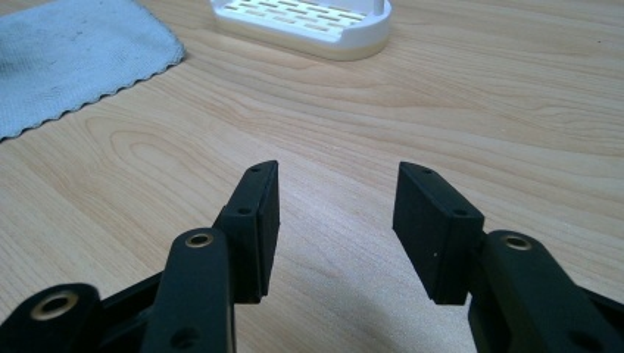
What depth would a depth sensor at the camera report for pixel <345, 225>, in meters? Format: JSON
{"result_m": 0.149}
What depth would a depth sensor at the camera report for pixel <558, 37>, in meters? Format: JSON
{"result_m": 0.239}
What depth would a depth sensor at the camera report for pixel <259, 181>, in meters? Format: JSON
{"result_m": 0.090}
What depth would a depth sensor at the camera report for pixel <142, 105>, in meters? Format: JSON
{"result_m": 0.221}
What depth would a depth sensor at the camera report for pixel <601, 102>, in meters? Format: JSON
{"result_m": 0.190}
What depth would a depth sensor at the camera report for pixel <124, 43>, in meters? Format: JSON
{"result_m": 0.282}
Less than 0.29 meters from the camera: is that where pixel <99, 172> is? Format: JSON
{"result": true}
